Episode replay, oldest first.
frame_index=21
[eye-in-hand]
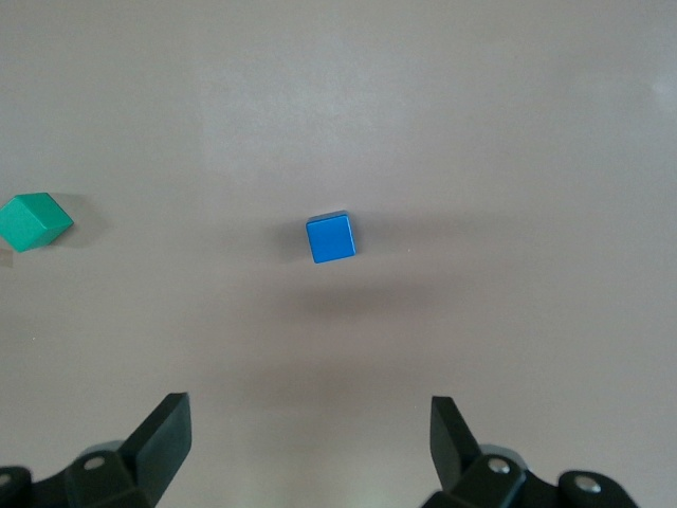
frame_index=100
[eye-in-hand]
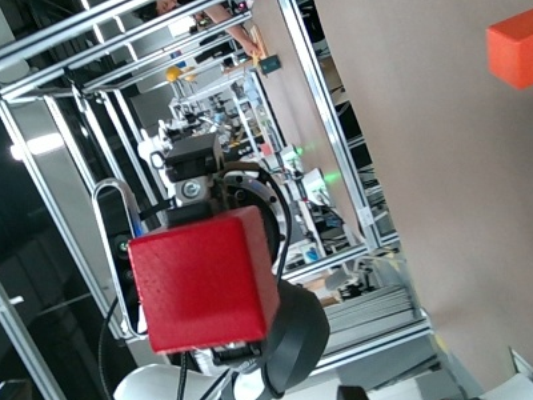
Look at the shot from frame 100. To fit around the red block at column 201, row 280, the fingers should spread 65 mm.
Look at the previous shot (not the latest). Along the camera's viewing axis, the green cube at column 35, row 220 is 463 mm out.
